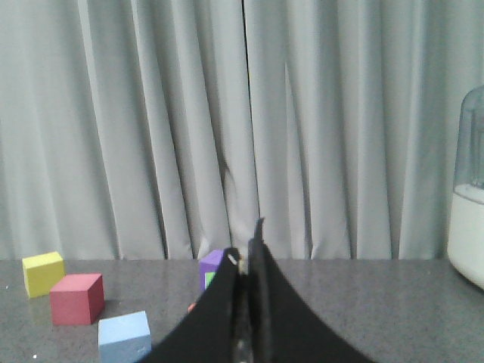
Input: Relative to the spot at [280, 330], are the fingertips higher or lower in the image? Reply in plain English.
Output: The fingertips are higher in the image.
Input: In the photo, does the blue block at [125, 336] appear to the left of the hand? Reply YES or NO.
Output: YES
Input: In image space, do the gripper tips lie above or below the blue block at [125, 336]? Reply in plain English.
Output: The gripper tips appear above the blue block at [125, 336] in the picture.
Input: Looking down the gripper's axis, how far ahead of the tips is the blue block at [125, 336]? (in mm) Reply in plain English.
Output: The remaining forward travel before the fingers are even with the blue block at [125, 336] is 260 mm.
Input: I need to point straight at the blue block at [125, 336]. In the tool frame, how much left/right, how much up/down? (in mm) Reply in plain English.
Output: The sideways and vertical offset from the gripper's axis to the blue block at [125, 336] is 145 mm to the left and 277 mm down.
